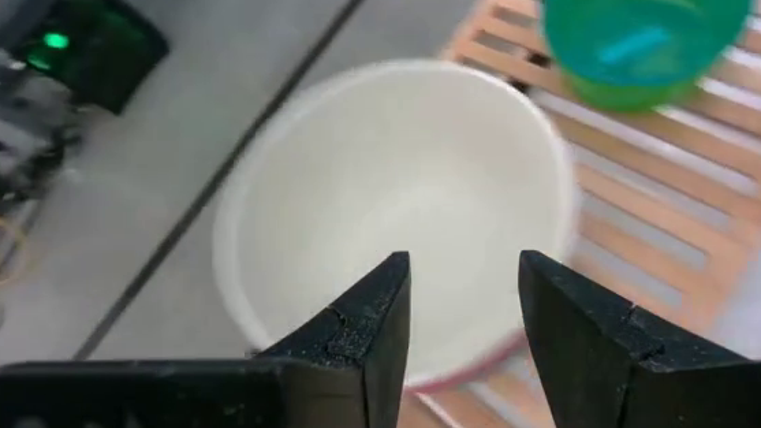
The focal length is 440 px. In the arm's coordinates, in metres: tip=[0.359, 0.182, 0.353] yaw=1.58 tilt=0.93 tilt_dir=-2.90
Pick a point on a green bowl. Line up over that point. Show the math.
Green bowl: at (648, 3)
Going straight down, the gripper lands at: (505, 335)
Error right in the image: about 0.113 m
Error up in the image: about 0.235 m
Image right, in the arm's axes = (cos(yaw), sin(yaw)) = (cos(1.58), sin(1.58)) = (-0.009, 1.000)
Image up, in the arm's axes = (-sin(yaw), cos(yaw)) = (-1.000, -0.009)
Move = error right * image right + error up * image up = 0.113 * (-0.009, 1.000) + 0.235 * (-1.000, -0.009) = (-0.236, 0.111) m
New position = tip + move = (0.359, 0.182) + (-0.236, 0.111) = (0.123, 0.293) m
Distance to move = sqrt((-0.236)^2 + 0.111^2) = 0.261 m
Lined up before moving (within 0.02 m)? 0.261 >= 0.02, so no
